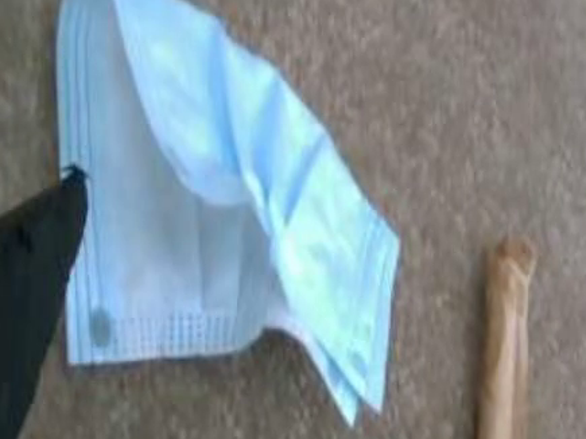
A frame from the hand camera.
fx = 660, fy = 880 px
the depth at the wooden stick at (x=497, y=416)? 24.8 cm
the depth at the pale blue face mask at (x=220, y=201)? 16.5 cm
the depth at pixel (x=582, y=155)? 39.1 cm
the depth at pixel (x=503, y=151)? 33.8 cm
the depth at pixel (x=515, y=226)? 32.2 cm
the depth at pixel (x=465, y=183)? 30.8 cm
